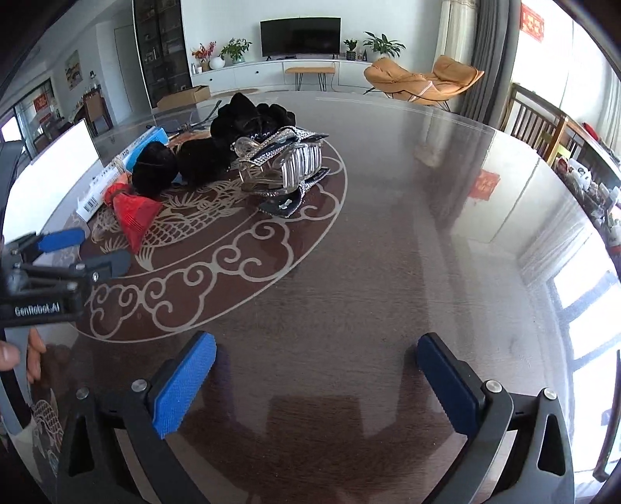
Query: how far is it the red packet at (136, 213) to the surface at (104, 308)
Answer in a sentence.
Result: In the real scene, the red packet at (136, 213) and the surface at (104, 308) are separated by 8.1 centimetres, point to point.
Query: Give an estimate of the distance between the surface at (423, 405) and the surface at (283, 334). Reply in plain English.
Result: Straight-line distance, the surface at (423, 405) to the surface at (283, 334): 8.2 centimetres.
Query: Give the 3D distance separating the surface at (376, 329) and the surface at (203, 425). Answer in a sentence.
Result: In the real scene, the surface at (376, 329) and the surface at (203, 425) are separated by 10.4 centimetres, point to point.
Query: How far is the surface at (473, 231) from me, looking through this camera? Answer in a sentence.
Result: From the viewpoint of this photo, the surface at (473, 231) is 15.5 centimetres away.
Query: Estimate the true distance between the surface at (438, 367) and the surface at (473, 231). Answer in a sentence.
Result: The real-world distance between the surface at (438, 367) and the surface at (473, 231) is approximately 12.6 centimetres.
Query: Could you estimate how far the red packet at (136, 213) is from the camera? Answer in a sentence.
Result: The photo places the red packet at (136, 213) at a depth of 15.8 centimetres.
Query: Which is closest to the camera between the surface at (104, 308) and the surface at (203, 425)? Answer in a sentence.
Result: The nearer to the camera, of the surface at (104, 308) and the surface at (203, 425), is the surface at (203, 425).
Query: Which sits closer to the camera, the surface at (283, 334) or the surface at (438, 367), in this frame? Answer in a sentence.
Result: Comparing how far the surface at (283, 334) and the surface at (438, 367) are from the camera, the nearer is the surface at (438, 367).
